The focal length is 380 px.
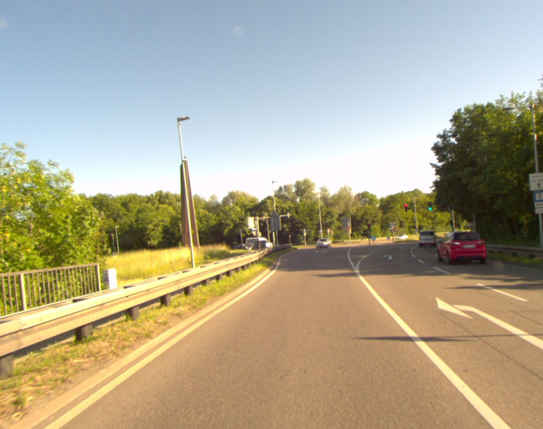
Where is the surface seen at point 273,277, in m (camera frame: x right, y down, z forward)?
(0.17, 2.62, 15.50)

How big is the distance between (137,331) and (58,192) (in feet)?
15.4

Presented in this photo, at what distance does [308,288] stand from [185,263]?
1599 centimetres

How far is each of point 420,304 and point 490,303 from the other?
160 centimetres

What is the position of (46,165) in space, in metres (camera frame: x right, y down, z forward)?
(-4.94, -1.05, 9.16)

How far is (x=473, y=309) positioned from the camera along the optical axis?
7.79 metres

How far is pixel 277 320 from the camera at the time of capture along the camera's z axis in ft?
24.8

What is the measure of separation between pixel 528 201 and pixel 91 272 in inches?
1303

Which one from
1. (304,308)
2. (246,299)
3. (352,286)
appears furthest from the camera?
(352,286)

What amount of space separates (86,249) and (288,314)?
5.57 metres

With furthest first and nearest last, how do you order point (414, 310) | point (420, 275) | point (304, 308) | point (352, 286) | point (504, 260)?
point (504, 260), point (420, 275), point (352, 286), point (304, 308), point (414, 310)

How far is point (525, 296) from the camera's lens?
910cm

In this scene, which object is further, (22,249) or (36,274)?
(36,274)

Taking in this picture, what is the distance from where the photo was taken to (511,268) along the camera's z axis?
53.2ft

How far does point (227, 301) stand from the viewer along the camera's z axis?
9518 mm

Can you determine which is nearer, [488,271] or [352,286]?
[352,286]

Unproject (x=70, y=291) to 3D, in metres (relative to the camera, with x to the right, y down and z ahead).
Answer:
(-5.21, 2.05, 10.46)

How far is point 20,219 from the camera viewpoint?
358 inches

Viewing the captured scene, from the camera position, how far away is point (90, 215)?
32.2 feet

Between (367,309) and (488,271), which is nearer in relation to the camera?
(367,309)

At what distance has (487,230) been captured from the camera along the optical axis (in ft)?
115

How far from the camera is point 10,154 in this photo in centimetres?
904

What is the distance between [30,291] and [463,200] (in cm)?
3162
